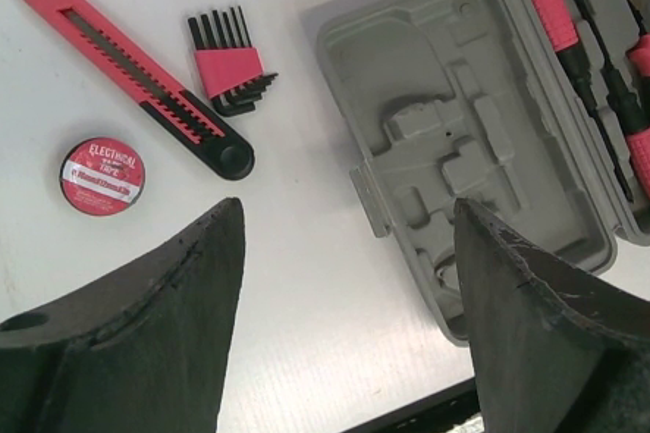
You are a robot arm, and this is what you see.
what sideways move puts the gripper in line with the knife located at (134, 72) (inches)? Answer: left by 4.7 in
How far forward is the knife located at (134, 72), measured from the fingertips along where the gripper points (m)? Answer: 0.149 m
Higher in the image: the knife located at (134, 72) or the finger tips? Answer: the knife located at (134, 72)
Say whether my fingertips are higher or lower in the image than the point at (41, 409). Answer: higher
